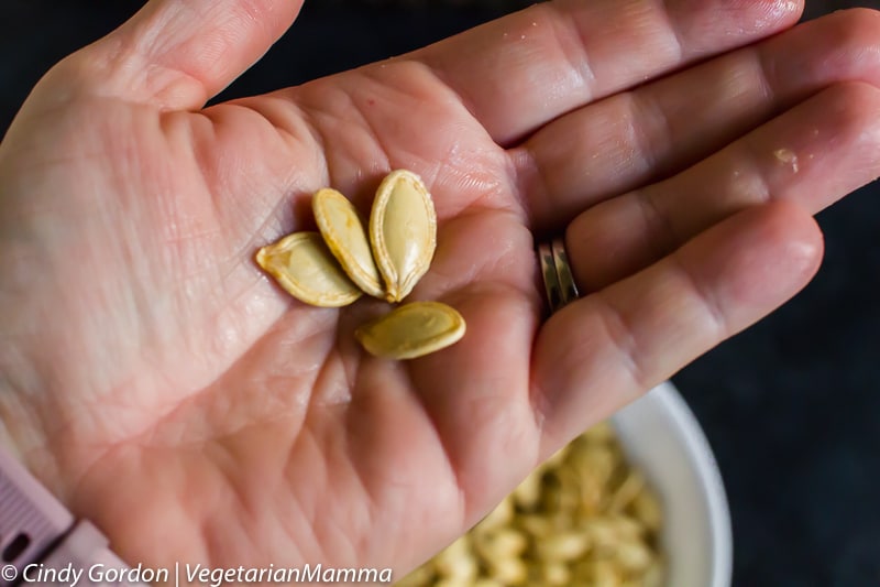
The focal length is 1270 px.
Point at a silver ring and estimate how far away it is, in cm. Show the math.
Pixel: (557, 274)
Edges: (551, 241), (562, 306)
Span in the image = √((562 - 551)² + (306 - 241)²) = 66 px
True span ≈ 1.0 cm
Distance = focal length × true span / span in the image = 1270 × 1.0 / 66 = 19.2 cm
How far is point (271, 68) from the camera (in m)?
0.29
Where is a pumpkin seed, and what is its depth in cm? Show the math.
Pixel: (403, 231)
Edges: (398, 301), (404, 170)
Span in the image = √((404 - 398)² + (301 - 170)²) = 131 px
True span ≈ 2.0 cm
Distance = focal length × true span / span in the image = 1270 × 2.0 / 131 = 19.4 cm
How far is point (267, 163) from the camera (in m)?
0.19
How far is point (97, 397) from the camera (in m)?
0.18
